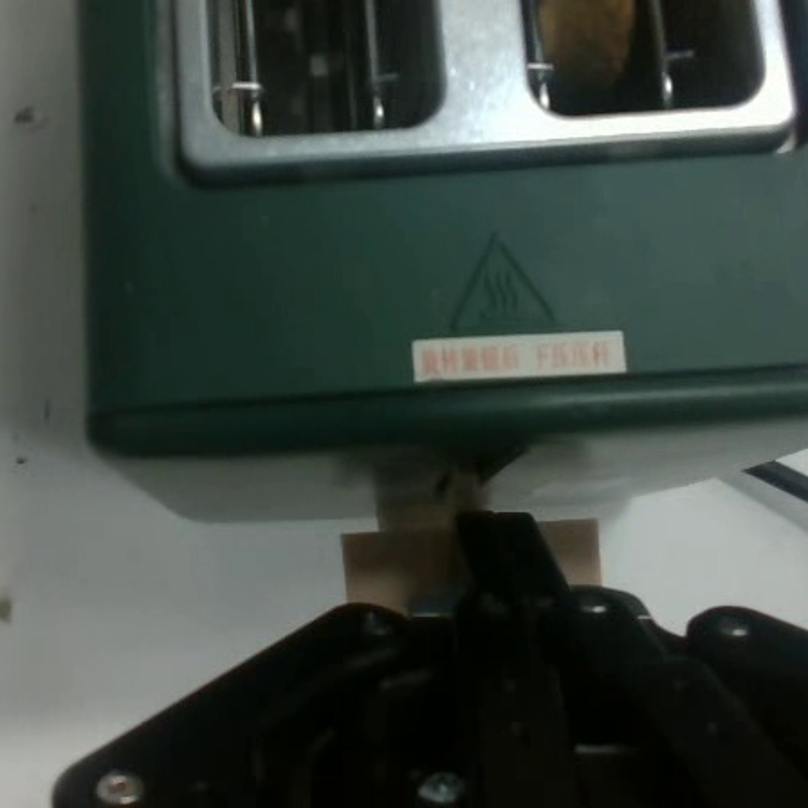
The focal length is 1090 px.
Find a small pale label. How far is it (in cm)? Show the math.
Pixel: (543, 356)
Edge pixels: (413, 361), (624, 353)
Apparent span = √((624 - 413)² + (361 - 353)²) = 211 px
Physical span ≈ 3.0 cm
Depth = focal length × physical span / apparent span = 1090 × 3.0 / 211 = 15.5 cm
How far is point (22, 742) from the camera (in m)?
0.297
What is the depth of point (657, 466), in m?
0.214
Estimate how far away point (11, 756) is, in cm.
29.6
